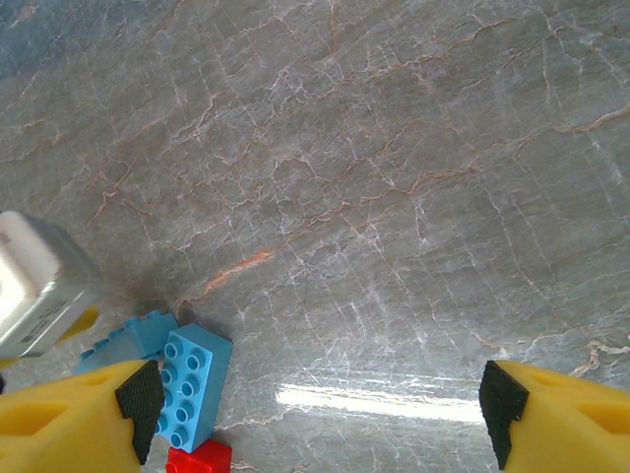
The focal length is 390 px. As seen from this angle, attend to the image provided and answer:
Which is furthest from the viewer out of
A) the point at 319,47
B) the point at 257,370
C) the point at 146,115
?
the point at 146,115

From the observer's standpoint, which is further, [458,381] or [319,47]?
[319,47]

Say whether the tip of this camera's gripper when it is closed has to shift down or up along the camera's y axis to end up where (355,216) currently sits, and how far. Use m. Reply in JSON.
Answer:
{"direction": "up", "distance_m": 0.044}

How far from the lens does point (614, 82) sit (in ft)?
0.489

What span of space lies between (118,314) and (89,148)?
118mm

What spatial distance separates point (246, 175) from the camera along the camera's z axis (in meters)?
0.217

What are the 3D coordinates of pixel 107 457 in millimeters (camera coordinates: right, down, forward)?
(-40, 42, 72)

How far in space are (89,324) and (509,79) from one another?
0.269 meters

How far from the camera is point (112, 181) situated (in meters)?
0.259

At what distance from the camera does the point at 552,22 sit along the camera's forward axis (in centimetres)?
15.6

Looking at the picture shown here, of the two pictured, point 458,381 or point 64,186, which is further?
point 64,186

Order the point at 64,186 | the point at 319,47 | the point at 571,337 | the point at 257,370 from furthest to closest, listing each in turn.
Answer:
the point at 64,186 → the point at 257,370 → the point at 319,47 → the point at 571,337

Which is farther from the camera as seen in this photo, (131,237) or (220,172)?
(131,237)

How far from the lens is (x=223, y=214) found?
0.224 metres

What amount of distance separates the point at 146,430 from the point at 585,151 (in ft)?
0.586

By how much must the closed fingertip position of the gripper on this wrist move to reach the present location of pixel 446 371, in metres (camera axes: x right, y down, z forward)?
(0.059, 0.029, 0.085)

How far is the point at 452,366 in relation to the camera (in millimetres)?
177

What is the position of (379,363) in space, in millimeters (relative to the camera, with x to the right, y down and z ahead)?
(30, 64, 191)

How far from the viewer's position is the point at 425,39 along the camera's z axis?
0.176 meters

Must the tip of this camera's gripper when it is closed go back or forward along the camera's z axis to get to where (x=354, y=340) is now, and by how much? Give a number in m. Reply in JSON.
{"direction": "forward", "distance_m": 0.102}

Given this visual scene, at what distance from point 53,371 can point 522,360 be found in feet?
1.057

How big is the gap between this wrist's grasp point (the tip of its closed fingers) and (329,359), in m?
0.112

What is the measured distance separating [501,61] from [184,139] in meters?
0.176

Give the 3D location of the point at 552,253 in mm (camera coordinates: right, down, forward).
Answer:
(97, 9, 159)

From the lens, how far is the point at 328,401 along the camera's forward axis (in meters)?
0.202

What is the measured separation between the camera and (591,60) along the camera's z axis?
0.498 ft

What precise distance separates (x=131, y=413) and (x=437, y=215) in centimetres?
14.3
